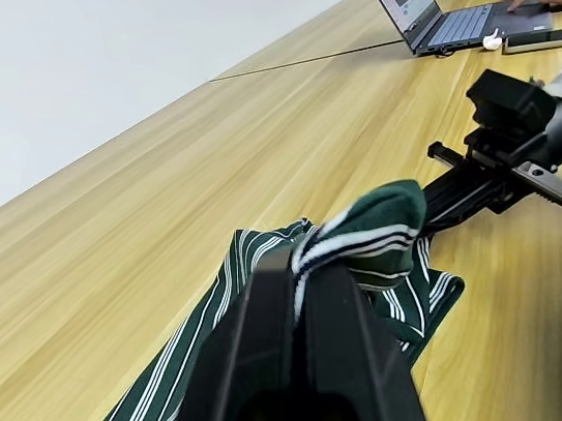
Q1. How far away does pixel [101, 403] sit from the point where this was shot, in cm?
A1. 23.3

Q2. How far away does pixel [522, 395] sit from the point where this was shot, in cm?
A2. 16.9

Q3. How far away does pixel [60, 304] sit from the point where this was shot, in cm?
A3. 34.2

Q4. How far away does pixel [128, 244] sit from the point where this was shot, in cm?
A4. 40.0

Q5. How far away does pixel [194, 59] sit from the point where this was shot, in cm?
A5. 93.8

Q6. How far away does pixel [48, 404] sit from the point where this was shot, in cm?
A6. 24.4

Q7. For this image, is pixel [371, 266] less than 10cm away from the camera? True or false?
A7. true

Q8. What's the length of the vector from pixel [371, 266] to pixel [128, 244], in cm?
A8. 38.3

